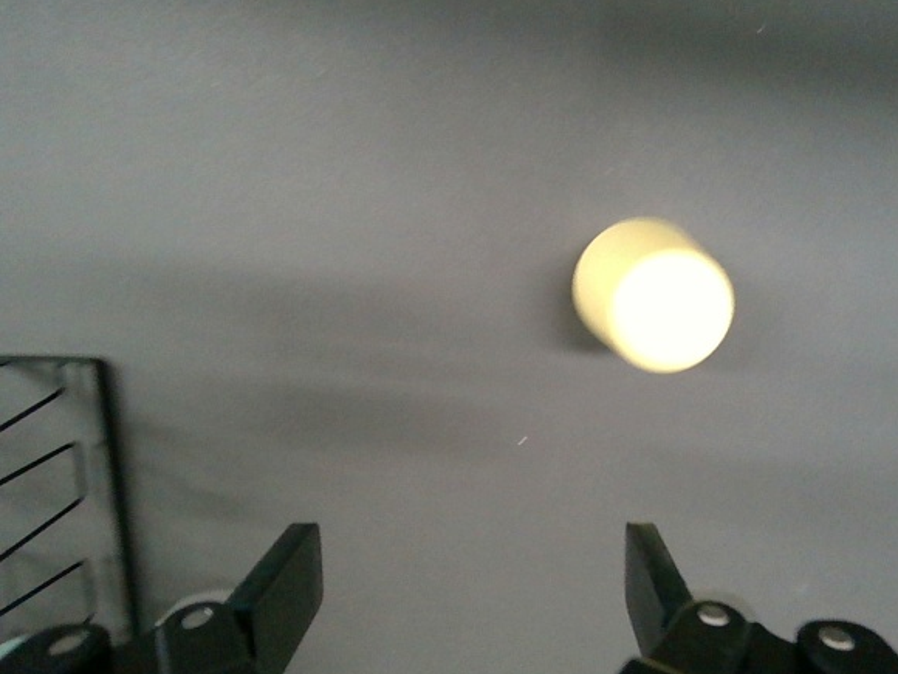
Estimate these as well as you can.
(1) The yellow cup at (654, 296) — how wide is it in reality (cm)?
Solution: 6.4 cm
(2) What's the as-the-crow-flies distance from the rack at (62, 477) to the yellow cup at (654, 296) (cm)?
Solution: 40.7 cm
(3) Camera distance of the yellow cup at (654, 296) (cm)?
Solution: 27.6 cm
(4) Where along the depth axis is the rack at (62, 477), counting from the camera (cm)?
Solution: 40.5 cm
